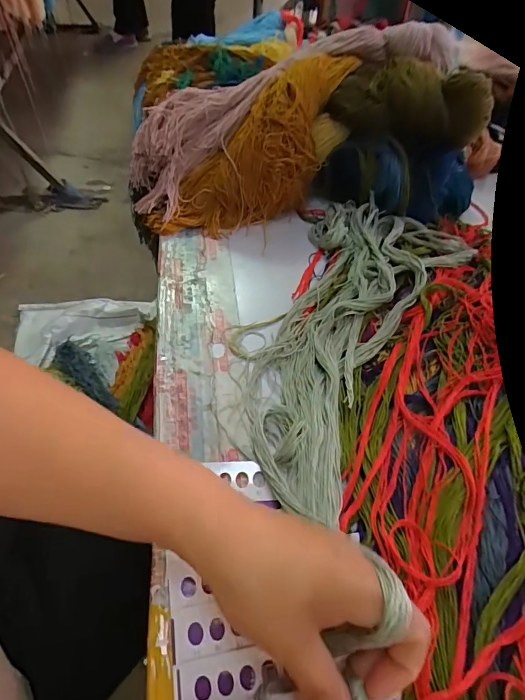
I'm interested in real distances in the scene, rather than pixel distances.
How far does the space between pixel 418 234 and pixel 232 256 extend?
0.724ft

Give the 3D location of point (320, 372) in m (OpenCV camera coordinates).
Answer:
(0.053, 0.021, 0.384)

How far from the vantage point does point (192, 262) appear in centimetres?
48.3

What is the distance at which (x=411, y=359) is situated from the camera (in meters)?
0.380

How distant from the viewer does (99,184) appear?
1526mm

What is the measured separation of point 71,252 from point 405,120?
1.160 m

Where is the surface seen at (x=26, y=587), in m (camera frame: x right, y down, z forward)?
(-0.229, 0.230, 0.408)

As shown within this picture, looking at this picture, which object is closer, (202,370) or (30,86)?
(202,370)

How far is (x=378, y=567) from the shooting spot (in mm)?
225

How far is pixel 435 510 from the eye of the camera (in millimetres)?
296

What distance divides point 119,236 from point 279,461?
1.246 m

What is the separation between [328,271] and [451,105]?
0.717 ft

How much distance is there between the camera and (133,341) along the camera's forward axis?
1131 millimetres

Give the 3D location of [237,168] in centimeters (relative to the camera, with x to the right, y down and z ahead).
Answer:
(-2.8, -21.0, 48.7)

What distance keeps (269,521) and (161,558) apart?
0.113 meters

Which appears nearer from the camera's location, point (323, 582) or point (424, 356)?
point (323, 582)

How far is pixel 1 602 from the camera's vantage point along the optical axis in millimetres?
400

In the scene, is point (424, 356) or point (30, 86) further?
point (30, 86)

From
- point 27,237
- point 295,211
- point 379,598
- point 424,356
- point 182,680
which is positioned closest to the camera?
point 379,598

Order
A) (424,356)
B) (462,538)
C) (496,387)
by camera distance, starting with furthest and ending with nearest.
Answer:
(424,356) > (496,387) > (462,538)

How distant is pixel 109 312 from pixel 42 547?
0.836m

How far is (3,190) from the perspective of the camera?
1.482 meters

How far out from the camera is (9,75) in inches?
59.94
